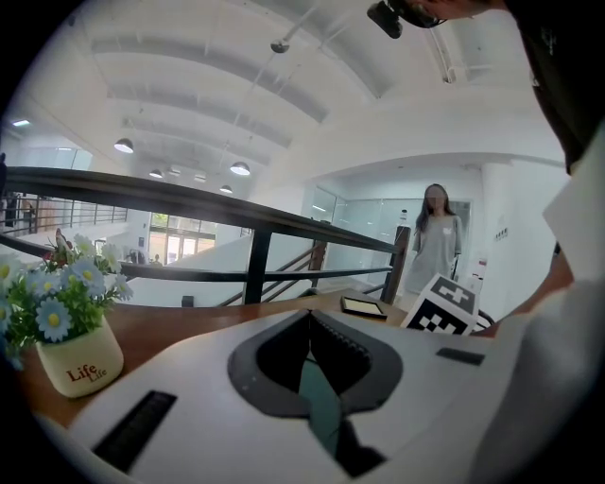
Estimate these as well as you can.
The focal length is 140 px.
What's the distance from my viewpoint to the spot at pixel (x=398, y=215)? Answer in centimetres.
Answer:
329.2 cm
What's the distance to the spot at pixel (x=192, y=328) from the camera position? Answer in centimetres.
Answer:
22.2 cm
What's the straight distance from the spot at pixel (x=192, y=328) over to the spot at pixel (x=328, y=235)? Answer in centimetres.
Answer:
56.4 cm
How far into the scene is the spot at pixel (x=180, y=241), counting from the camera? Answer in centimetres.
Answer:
536.2 cm
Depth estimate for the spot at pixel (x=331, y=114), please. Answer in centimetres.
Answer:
260.9 cm
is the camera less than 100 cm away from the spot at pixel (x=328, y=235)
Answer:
yes
